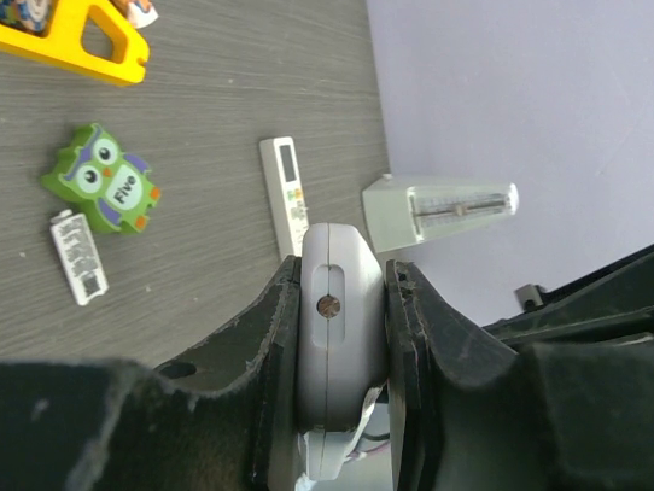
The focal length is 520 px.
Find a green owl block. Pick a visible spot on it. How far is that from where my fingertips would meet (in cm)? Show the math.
Where the fingertips would meet: pixel (352, 267), depth ≈ 14.9 cm
Green owl block: pixel (98, 177), depth ≈ 33.0 cm
Ahead = object depth - fingertip depth = 33.0 - 14.9 = 18.1 cm
Right of the fingertips ≈ -16.6 cm
Down from the fingertips ≈ -3.4 cm
Distance = sqrt(ahead^2 + right^2 + down^2) = sqrt(18.1^2 + (-16.6)^2 + (-3.4)^2) = 24.8 cm
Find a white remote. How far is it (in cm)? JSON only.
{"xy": [275, 147], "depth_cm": 51.7}
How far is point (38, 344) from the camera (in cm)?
30.3
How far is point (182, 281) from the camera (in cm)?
41.1
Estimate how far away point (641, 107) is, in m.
0.717
